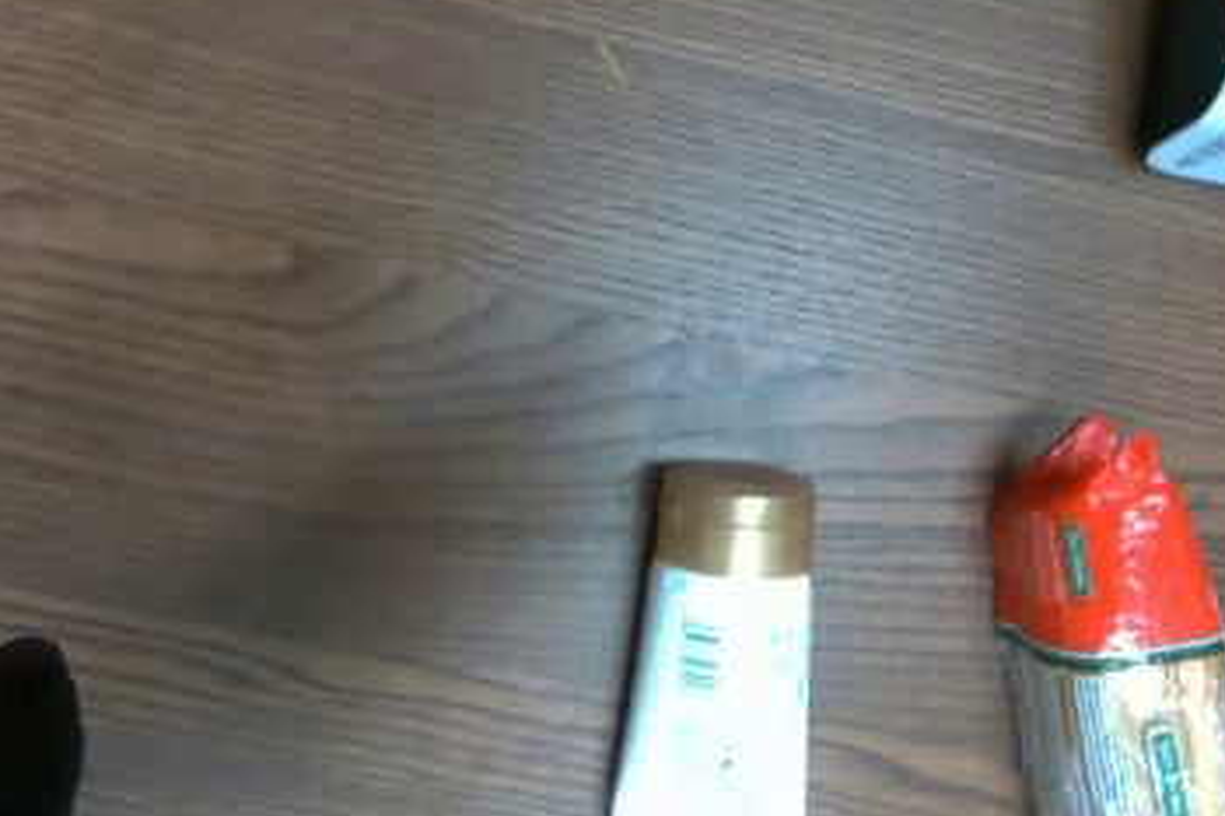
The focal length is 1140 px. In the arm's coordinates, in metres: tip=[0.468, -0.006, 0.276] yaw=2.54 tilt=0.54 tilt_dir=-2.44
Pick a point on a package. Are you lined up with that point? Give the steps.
Package: pixel (1135, 726)
Where the gripper would land: (525, 461)
Error right in the picture ≈ 0.189 m
Error up in the picture ≈ -0.080 m
Picture right, in the arm's axes = (cos(yaw), sin(yaw)) = (cos(2.54), sin(2.54)) = (-0.824, 0.566)
Picture up, in the arm's axes = (-sin(yaw), cos(yaw)) = (-0.566, -0.824)
Move = error right × picture right + error up × picture up = 0.189 × (-0.824, 0.566) + (-0.080) × (-0.566, -0.824) = (-0.110, 0.173) m
Target = tip + move = (0.468, -0.006) + (-0.110, 0.173) = (0.358, 0.167) m
Distance to move = √((-0.110)² + 0.173²) = 0.205 m
Lined up (within 0.02 m)? 0.205 ≥ 0.02, so no
